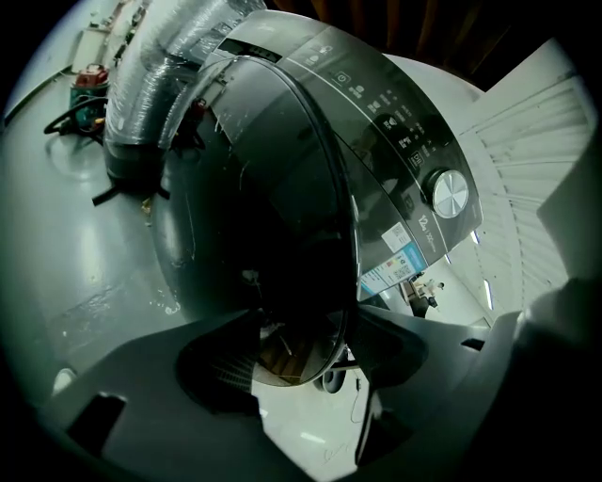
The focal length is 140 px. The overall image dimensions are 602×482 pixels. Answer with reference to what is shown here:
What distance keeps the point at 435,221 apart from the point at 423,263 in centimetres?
7.2

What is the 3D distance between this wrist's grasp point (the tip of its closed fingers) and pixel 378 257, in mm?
141

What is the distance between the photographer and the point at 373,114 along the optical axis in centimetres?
12.3

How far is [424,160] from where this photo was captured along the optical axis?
130 mm

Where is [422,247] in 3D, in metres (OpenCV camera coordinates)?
(0.182, 0.011, 0.178)

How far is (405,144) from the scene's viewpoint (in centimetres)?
12.9

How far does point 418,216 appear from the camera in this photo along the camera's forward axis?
0.161 metres

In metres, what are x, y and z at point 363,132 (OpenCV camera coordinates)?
(0.071, -0.127, 0.136)

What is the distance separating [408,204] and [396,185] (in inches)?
1.21

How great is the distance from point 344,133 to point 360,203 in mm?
90

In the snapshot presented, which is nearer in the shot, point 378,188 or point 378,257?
point 378,188

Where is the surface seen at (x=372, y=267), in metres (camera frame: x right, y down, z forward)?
(0.110, 0.044, 0.208)

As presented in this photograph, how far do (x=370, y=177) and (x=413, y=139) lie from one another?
0.242ft

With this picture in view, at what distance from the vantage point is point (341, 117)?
0.442ft

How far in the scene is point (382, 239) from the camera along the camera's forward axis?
186 millimetres

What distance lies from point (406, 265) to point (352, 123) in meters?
0.219

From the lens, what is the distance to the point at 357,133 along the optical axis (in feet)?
0.455

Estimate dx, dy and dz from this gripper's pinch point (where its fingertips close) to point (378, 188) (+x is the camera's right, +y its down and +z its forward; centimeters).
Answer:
(8.7, -11.7, 5.0)

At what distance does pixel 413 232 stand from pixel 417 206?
1.45 inches

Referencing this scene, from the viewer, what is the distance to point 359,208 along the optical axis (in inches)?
6.96

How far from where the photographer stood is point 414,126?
4.56 inches
